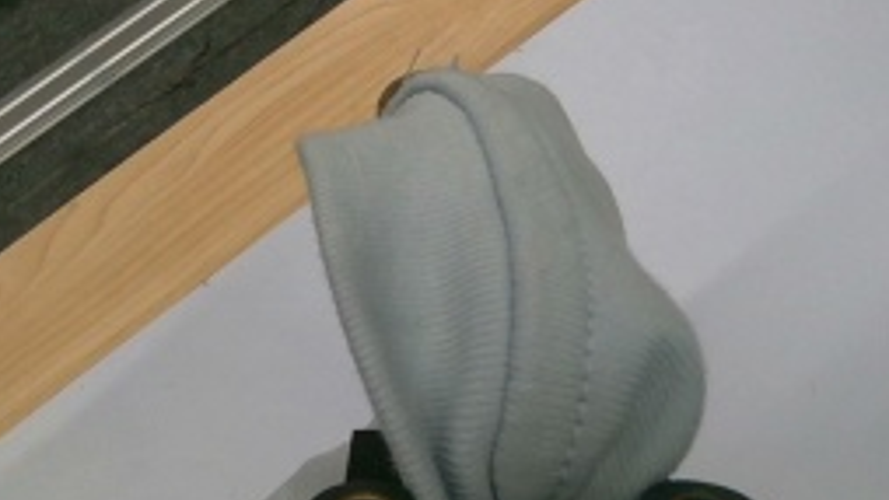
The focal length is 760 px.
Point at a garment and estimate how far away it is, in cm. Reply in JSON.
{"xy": [523, 340], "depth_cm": 8.0}
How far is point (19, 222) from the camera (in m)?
1.090
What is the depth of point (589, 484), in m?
0.082
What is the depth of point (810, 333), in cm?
34.4
